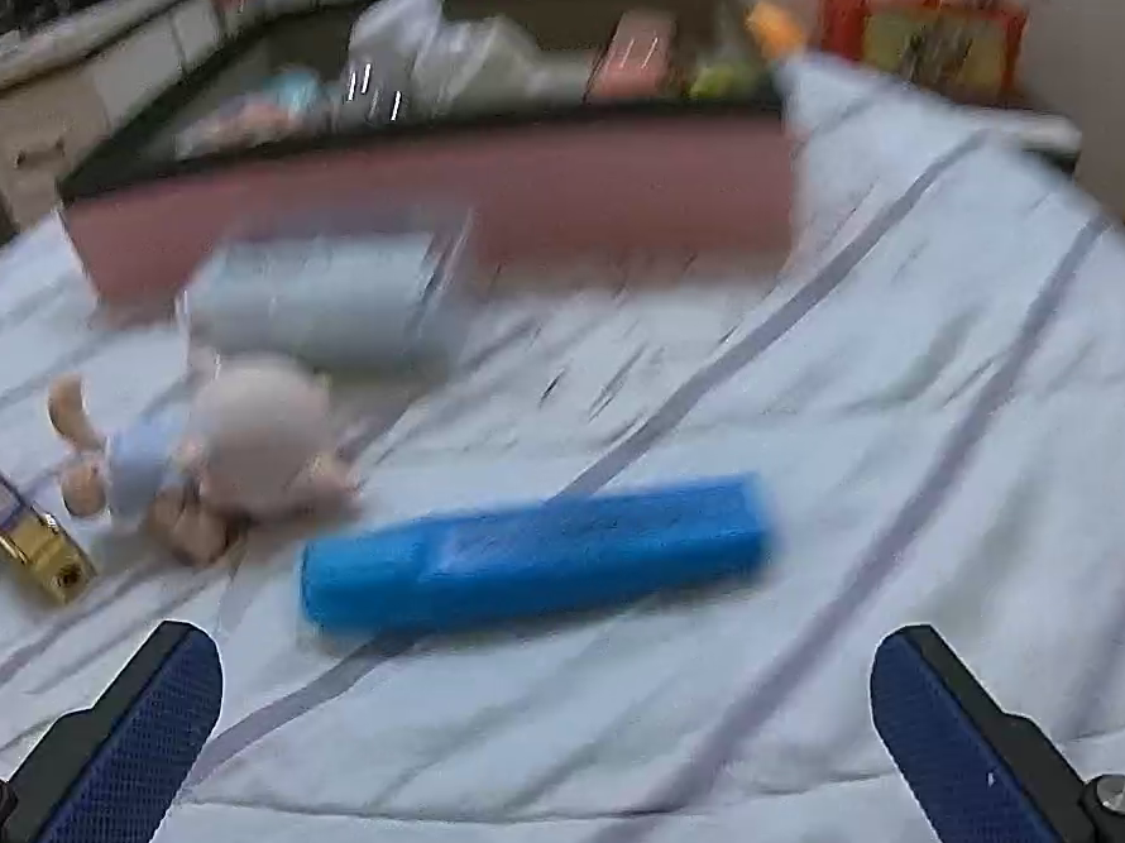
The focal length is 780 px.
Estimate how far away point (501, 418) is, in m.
0.208
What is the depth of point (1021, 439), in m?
0.173
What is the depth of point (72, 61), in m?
0.914
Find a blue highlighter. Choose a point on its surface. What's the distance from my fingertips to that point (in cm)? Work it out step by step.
Where the fingertips would meet: pixel (546, 626), depth ≈ 12.9 cm
Blue highlighter: pixel (426, 574), depth ≈ 15.5 cm
Ahead = object depth − fingertip depth = 15.5 − 12.9 = 2.6 cm
Right of the fingertips ≈ -2.4 cm
Down from the fingertips ≈ -0.3 cm
Straight-line distance = √(ahead² + right² + down²) = √(2.6² + (-2.4)² + (-0.3)²) = 3.6 cm
